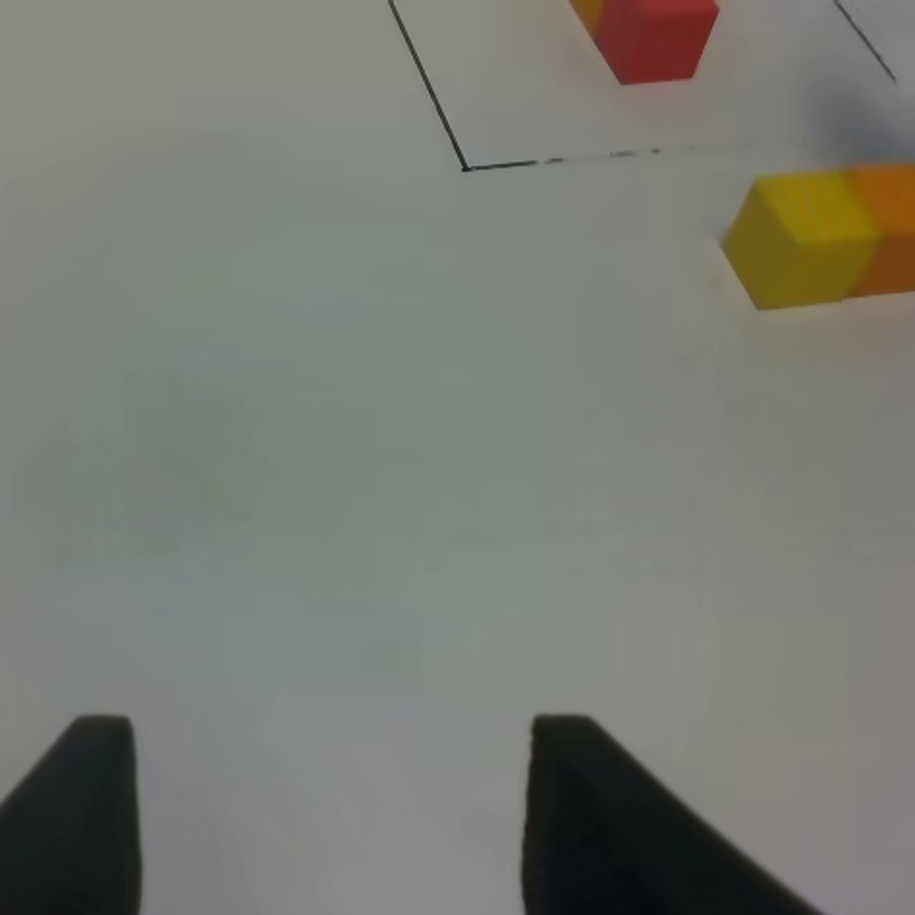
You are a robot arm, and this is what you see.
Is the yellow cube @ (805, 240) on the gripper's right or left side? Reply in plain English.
Measured against the claw, the yellow cube @ (805, 240) lies right.
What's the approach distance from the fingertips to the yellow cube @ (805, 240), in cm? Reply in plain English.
The approach-axis offset between the TCP and the yellow cube @ (805, 240) is 36.9 cm.
